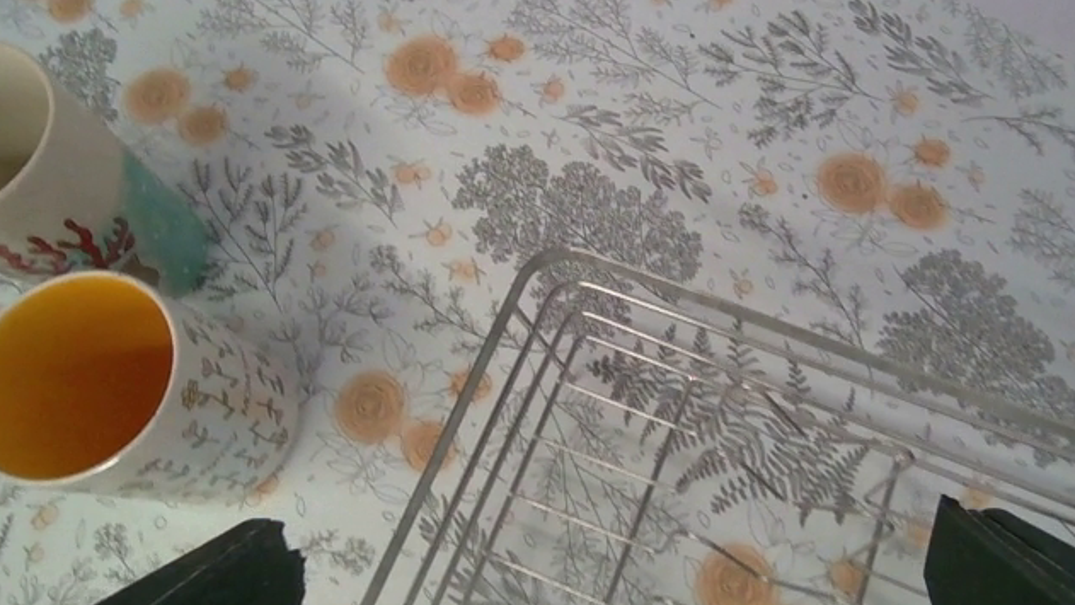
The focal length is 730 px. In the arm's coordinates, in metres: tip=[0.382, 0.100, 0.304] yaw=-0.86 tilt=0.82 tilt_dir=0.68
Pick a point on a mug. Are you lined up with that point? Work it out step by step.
Mug: pixel (121, 401)
Going straight down, the gripper lands at: (620, 575)
Gap right in the image: about -0.242 m
Gap up in the image: about 0.078 m
Image right, in the arm's axes = (cos(yaw), sin(yaw)) = (cos(-0.86), sin(-0.86)) = (0.652, -0.758)
Image up, in the arm's axes = (-sin(yaw), cos(yaw)) = (0.758, 0.652)
Move = gap right * image right + gap up * image up = -0.242 * (0.652, -0.758) + 0.078 * (0.758, 0.652) = (-0.099, 0.234) m
New position = tip + move = (0.382, 0.100) + (-0.099, 0.234) = (0.283, 0.334) m
Distance to move = sqrt((-0.099)^2 + 0.234^2) = 0.254 m
Lined up (within 0.02 m)? 0.254 >= 0.02, so no
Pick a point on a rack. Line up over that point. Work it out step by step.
Rack: pixel (663, 546)
Going straight down, the gripper lands at: (620, 575)
Gap right in the image: about 0.022 m
Gap up in the image: about 0.014 m
Image right, in the arm's axes = (cos(yaw), sin(yaw)) = (cos(-0.86), sin(-0.86)) = (0.652, -0.758)
Image up, in the arm's axes = (-sin(yaw), cos(yaw)) = (0.758, 0.652)
Move = gap right * image right + gap up * image up = 0.022 * (0.652, -0.758) + 0.014 * (0.758, 0.652) = (0.025, -0.008) m
New position = tip + move = (0.382, 0.100) + (0.025, -0.008) = (0.407, 0.092) m
Distance to move = sqrt(0.025^2 + (-0.008)^2) = 0.026 m
Lined up to begin with (within 0.02 m)? 0.026 >= 0.02, so no
